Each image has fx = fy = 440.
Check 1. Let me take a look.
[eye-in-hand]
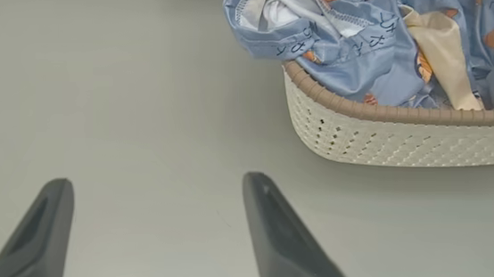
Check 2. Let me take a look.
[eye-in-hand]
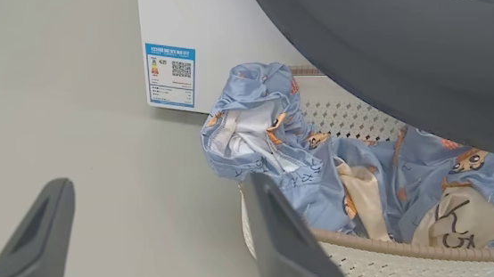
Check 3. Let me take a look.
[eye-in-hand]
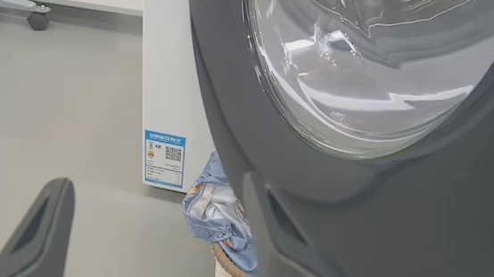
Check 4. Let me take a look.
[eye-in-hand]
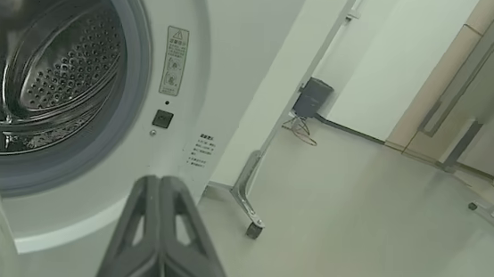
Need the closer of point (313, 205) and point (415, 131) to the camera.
Going with point (313, 205).
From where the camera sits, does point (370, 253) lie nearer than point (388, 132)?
yes
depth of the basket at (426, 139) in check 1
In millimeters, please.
348 millimeters or so.
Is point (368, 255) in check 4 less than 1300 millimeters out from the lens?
no
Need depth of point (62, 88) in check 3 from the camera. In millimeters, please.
Point (62, 88) in check 3 sits about 1001 millimeters away.
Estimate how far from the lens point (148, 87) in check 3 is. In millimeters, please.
Approximately 622 millimeters.
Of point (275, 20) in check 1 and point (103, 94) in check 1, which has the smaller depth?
Point (275, 20) in check 1, I think.
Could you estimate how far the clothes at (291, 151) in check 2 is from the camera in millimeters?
The depth is 423 millimeters.
